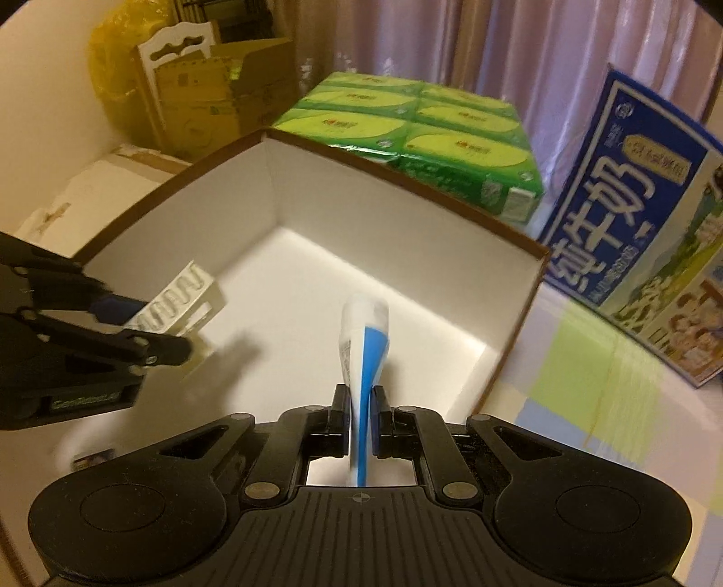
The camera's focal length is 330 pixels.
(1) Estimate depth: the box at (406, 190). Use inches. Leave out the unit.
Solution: 8.5
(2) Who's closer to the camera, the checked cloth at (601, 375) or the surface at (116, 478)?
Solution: surface at (116, 478)
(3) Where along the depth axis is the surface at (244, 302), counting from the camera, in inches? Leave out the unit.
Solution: 11.4
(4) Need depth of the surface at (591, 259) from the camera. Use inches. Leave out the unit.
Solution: 10.3
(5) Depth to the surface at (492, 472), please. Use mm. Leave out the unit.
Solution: 66
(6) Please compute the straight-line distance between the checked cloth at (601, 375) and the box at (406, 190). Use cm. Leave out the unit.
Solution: 24.7
